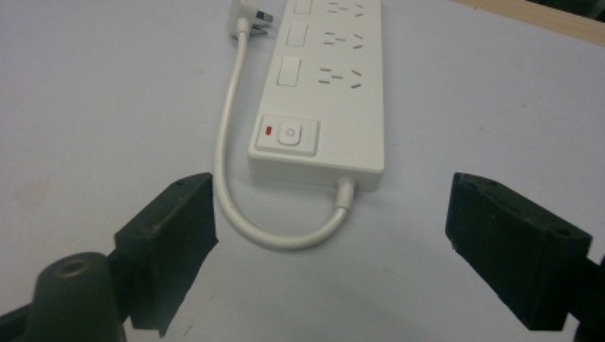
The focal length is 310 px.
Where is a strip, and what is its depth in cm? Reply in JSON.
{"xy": [324, 91], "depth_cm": 21.8}
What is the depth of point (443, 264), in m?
0.185
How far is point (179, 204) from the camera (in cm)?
7.6
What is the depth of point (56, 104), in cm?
23.4
